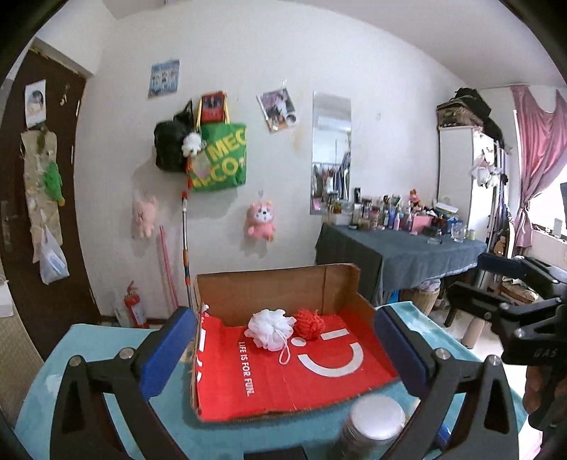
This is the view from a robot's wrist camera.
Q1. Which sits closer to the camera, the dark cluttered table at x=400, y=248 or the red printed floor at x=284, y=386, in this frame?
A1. red printed floor

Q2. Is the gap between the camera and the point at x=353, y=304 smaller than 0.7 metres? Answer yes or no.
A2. Yes

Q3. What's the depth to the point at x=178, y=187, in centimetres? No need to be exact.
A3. 121

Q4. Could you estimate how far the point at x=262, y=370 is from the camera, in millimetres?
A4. 350

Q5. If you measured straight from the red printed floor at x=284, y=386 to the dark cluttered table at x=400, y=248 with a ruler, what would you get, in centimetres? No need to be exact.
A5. 92

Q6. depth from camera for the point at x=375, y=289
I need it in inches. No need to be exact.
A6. 36

